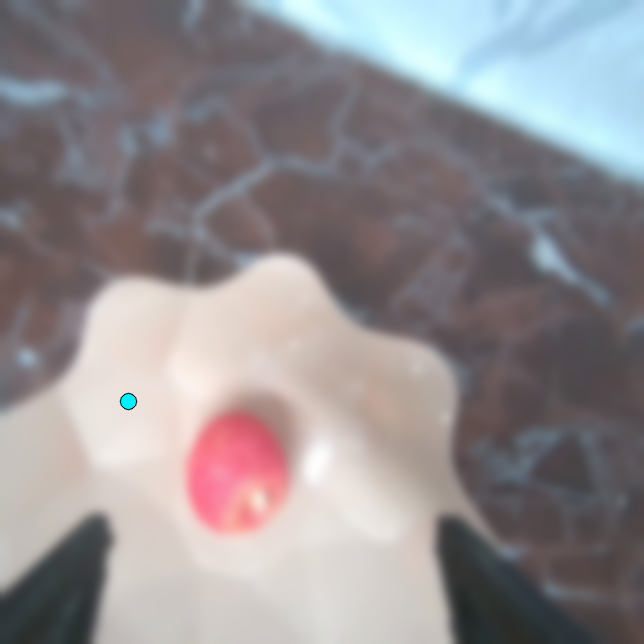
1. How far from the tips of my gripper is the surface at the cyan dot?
14.9 cm
